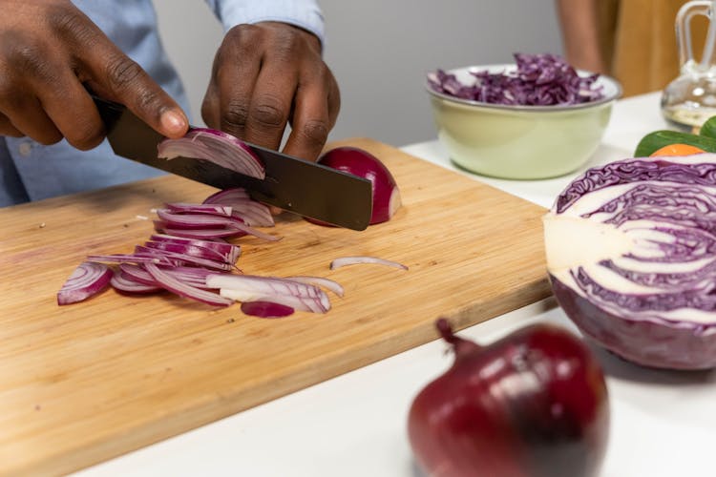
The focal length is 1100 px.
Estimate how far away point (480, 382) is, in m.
0.545
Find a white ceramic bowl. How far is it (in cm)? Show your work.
Location: (519, 132)
Edge pixels: (437, 130), (603, 132)
Apparent span = sqrt((603 - 437)^2 + (132 - 130)^2) = 166 px
Physical span: about 14.0 cm
Depth = focal length * physical span / apparent span = 1100 * 14.0 / 166 = 92.8 cm
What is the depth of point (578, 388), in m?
0.547
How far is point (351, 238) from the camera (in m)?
0.810
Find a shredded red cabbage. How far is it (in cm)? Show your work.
Location: (523, 84)
Edge pixels: (430, 84), (600, 86)
Apparent span = sqrt((600 - 430)^2 + (86 - 84)^2) = 170 px
Physical span: about 14.8 cm
Depth = focal length * physical span / apparent span = 1100 * 14.8 / 170 = 95.8 cm
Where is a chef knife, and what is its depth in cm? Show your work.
Location: (272, 189)
Edge pixels: (106, 128), (371, 210)
Apparent span = sqrt((371 - 106)^2 + (210 - 128)^2) = 277 px
Physical span: about 20.2 cm
Depth = focal length * physical span / apparent span = 1100 * 20.2 / 277 = 80.2 cm
